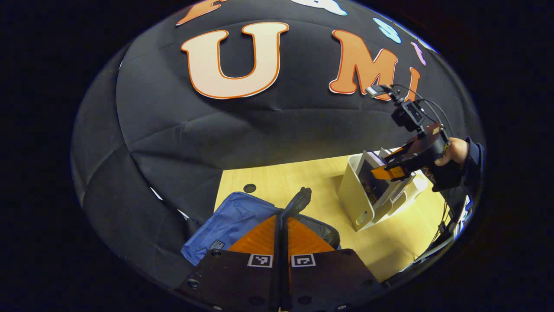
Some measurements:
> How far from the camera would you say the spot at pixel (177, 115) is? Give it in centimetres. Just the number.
38.4
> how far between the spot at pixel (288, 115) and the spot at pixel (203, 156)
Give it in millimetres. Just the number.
403
